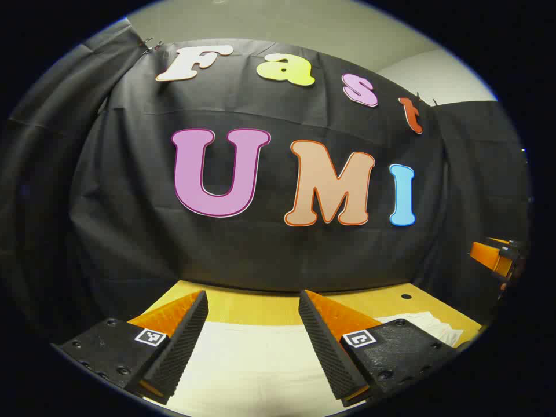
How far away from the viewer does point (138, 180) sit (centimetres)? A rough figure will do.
That's 49 cm.
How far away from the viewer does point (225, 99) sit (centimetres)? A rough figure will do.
That's 51 cm.
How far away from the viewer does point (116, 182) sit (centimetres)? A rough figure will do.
That's 45 cm.
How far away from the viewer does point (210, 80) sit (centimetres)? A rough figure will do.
That's 49 cm.
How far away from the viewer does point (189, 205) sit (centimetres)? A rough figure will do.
That's 52 cm.
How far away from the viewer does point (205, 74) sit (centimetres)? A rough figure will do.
That's 49 cm.
